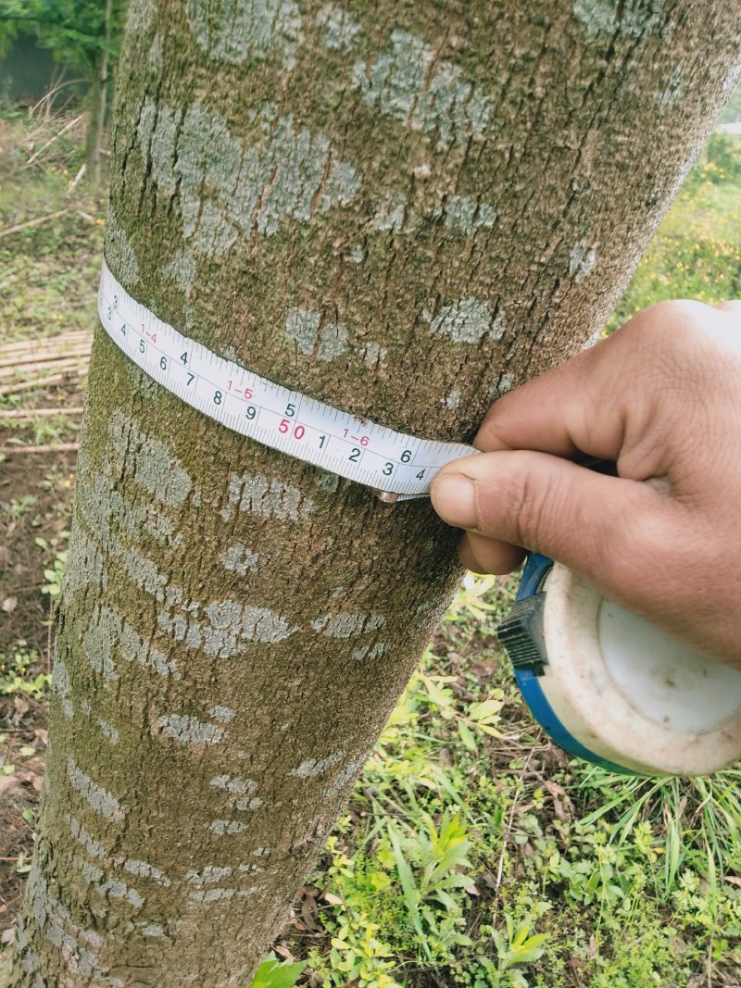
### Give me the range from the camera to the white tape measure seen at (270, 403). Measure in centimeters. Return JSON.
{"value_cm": 29.9}

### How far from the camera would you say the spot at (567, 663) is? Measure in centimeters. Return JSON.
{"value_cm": 33.3}

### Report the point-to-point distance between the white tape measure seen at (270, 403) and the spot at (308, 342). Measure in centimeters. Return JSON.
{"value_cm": 2.3}

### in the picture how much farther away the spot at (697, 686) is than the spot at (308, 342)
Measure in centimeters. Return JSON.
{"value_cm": 5.9}

